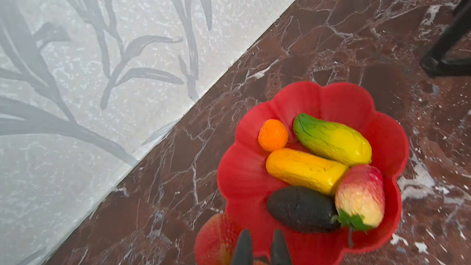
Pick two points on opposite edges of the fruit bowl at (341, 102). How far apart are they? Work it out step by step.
True size ~ 23.9 cm
Edge pixels: (269, 101), (366, 251)
Apparent size = sqrt((366 - 269)**2 + (251 - 101)**2) = 179 px
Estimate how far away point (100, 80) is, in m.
0.470
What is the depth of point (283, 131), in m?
0.367
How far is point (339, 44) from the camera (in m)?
0.474
